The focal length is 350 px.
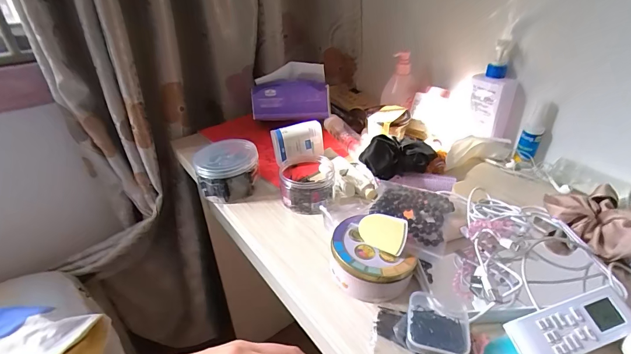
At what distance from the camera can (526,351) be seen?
1.027 ft

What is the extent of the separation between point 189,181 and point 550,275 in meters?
0.665

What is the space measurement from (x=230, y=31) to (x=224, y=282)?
1.932 feet

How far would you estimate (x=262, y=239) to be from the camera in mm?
470

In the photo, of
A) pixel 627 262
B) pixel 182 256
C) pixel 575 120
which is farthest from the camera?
pixel 182 256

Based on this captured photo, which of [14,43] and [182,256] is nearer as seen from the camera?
[14,43]

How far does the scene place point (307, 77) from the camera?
69.0cm

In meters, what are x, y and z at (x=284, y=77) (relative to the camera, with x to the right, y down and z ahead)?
(-0.061, -0.194, 0.674)

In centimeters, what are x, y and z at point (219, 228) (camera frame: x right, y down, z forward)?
(-21.5, 11.6, 77.7)

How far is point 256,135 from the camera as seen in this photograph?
0.667m

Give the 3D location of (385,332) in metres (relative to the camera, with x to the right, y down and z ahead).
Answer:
(0.069, 0.155, 0.345)

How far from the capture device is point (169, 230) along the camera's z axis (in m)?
0.879

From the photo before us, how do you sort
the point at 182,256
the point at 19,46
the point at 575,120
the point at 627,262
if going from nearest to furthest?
the point at 627,262 < the point at 575,120 < the point at 19,46 < the point at 182,256

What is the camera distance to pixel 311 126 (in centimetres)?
58.8

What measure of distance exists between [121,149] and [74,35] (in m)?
0.207

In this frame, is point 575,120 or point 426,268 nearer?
point 426,268

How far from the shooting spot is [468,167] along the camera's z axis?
0.616m

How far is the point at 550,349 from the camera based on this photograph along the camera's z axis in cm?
30.8

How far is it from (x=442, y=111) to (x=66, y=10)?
0.661 metres

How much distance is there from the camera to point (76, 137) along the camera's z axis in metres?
0.706

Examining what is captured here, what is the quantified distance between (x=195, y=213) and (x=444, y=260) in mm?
562

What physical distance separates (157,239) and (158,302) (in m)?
0.184

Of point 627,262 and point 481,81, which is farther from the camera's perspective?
point 481,81
